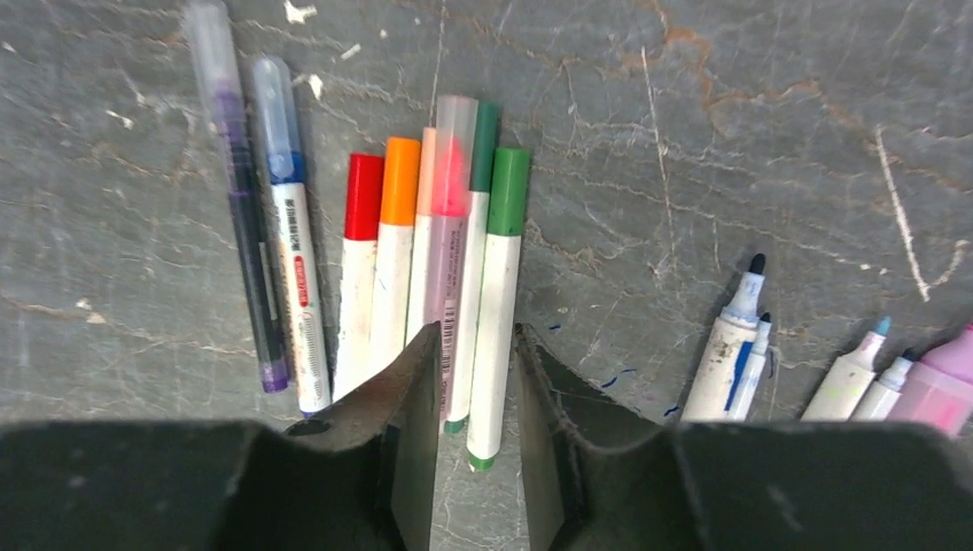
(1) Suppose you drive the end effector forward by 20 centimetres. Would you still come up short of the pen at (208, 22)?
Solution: No
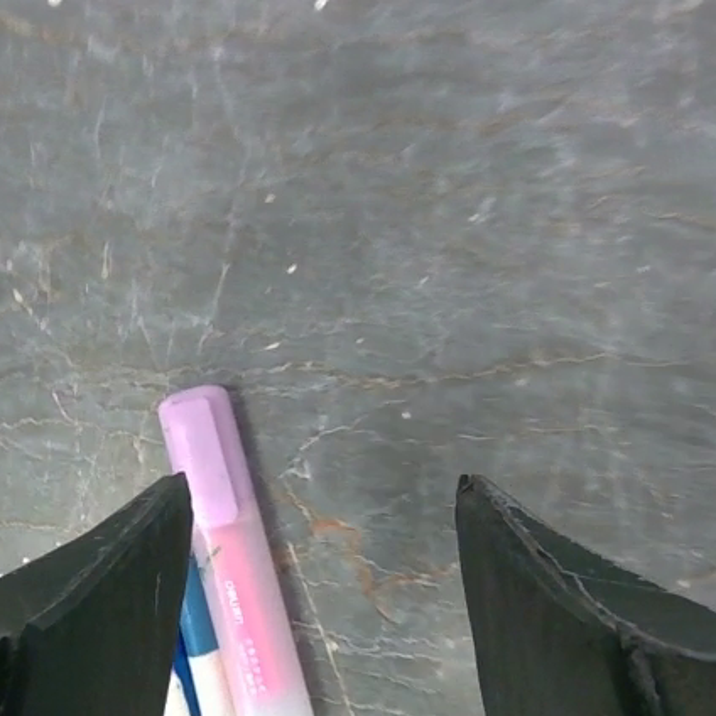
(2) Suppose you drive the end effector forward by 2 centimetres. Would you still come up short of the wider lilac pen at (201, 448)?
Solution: Yes
